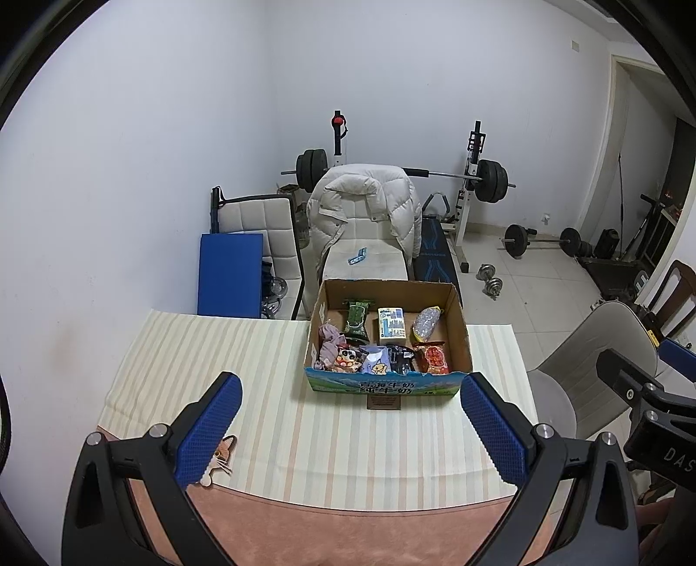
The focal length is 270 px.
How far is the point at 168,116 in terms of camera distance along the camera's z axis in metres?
0.62

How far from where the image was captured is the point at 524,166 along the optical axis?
5.559 feet

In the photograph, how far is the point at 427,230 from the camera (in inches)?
73.41

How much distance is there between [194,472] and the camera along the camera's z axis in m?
0.06

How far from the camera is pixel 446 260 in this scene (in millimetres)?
1678

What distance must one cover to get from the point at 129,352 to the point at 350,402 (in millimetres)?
696

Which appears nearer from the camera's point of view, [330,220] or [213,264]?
[213,264]

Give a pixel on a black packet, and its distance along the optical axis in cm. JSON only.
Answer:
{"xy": [400, 358], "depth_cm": 57.6}

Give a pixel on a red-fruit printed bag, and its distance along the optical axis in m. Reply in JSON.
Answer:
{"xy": [435, 358], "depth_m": 0.558}

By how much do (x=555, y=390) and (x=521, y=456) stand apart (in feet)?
3.49

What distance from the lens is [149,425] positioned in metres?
0.46

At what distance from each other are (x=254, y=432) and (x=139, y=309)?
0.57 meters

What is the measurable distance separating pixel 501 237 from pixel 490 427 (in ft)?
8.28

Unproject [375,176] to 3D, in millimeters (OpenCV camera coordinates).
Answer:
(119, -583, 1238)

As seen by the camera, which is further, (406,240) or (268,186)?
(268,186)

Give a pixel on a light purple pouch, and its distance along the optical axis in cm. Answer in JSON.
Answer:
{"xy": [376, 363], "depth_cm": 56.9}

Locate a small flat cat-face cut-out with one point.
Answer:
(219, 456)

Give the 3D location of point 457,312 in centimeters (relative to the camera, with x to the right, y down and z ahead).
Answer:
(24.6, 4.4, 58.5)

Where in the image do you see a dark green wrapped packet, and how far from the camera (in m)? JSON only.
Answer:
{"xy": [357, 317], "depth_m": 0.632}

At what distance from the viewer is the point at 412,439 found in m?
0.47

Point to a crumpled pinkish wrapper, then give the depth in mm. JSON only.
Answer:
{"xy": [329, 343], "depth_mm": 582}

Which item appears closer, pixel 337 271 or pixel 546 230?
pixel 337 271

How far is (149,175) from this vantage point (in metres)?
0.63
